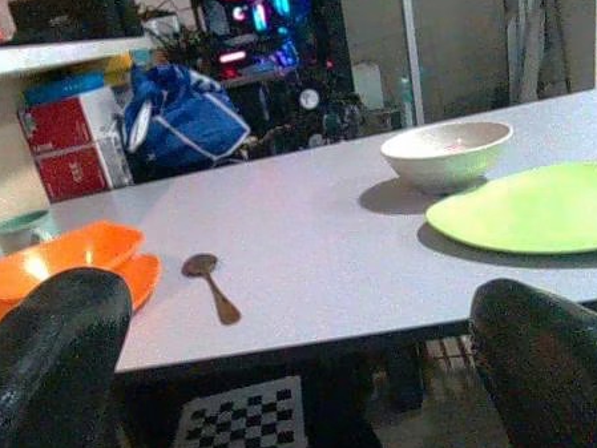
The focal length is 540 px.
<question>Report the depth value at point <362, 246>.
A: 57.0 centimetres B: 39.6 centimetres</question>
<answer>A</answer>
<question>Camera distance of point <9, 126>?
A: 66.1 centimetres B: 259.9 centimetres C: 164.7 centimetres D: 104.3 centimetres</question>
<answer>D</answer>
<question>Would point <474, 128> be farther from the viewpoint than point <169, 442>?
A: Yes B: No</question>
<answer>B</answer>
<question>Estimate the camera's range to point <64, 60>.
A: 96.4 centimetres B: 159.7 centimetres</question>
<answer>A</answer>
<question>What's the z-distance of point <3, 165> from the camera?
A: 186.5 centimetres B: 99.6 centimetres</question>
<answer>B</answer>
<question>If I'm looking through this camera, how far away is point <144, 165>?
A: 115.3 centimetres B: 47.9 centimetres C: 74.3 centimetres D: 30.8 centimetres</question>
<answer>A</answer>
